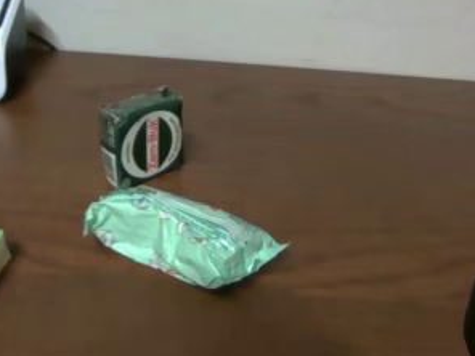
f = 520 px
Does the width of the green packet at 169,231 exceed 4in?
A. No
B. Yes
A.
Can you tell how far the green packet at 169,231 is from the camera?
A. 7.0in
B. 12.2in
B.
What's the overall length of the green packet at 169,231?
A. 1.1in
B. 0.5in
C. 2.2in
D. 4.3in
D.
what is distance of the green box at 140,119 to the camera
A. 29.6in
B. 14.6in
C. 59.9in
B.
